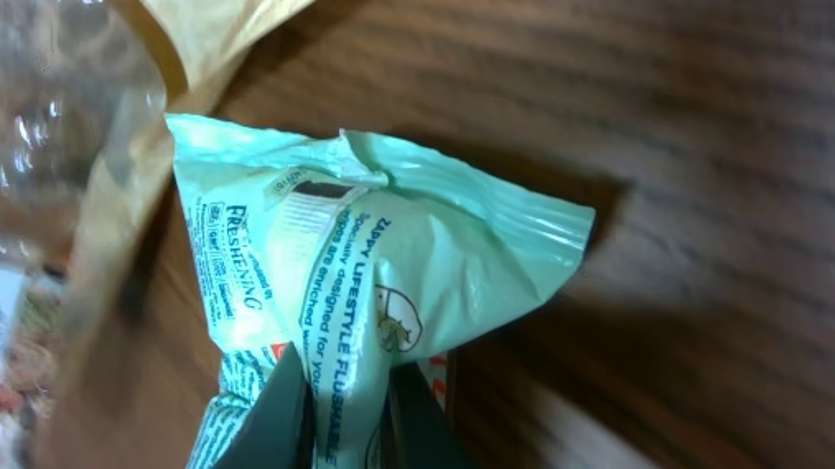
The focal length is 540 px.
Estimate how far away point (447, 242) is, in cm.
8.3
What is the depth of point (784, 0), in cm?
7.7
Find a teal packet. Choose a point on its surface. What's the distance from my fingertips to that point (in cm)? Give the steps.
Where the fingertips would meet: pixel (346, 373), depth ≈ 9.5 cm
Teal packet: pixel (376, 252), depth ≈ 7.8 cm
Ahead = object depth - fingertip depth = 7.8 - 9.5 = -1.7 cm
Right of the fingertips ≈ 0.4 cm
Down from the fingertips ≈ -2.4 cm
Distance = sqrt(ahead^2 + right^2 + down^2) = sqrt((-1.7)^2 + 0.4^2 + (-2.4)^2) = 3.0 cm
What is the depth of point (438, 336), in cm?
8.2
